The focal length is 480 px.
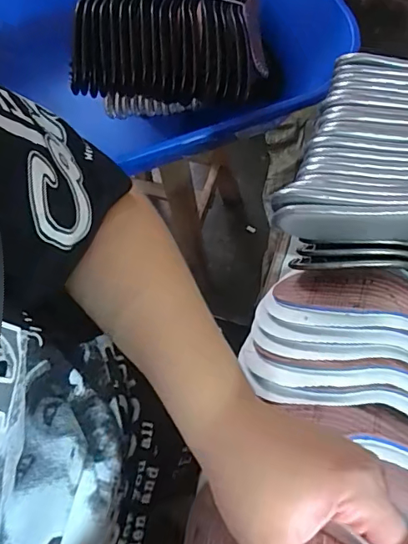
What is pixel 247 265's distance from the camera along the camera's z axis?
1.306 meters

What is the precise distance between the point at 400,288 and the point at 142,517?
30.5 cm

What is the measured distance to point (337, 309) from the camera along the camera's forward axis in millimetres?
409

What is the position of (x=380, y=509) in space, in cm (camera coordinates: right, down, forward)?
(8.2, 10.7, 23.1)

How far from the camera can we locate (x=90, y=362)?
420 mm

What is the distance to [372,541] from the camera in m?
0.231

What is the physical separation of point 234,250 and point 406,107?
0.961m

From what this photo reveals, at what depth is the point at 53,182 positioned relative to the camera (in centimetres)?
30.5

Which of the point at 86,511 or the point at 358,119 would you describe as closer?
the point at 86,511

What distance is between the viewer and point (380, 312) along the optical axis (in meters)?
0.402

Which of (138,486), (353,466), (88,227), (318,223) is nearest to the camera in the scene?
(353,466)

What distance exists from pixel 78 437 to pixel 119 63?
0.382 meters

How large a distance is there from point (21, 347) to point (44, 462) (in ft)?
0.321

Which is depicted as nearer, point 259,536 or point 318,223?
point 259,536

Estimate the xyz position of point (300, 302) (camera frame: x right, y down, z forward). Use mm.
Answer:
(88, 24, 429)

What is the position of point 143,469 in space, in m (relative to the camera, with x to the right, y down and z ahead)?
(-0.050, 0.169, 0.450)

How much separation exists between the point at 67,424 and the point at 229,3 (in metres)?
0.464

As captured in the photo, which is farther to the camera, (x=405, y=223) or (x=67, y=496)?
(x=405, y=223)

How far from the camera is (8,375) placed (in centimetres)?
25.1

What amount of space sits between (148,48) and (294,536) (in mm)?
474

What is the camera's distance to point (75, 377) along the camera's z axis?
0.373 m

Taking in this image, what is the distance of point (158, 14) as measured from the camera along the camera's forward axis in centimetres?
52.8

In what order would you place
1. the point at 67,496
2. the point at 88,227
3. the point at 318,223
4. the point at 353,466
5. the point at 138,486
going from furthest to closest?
the point at 138,486, the point at 318,223, the point at 88,227, the point at 67,496, the point at 353,466
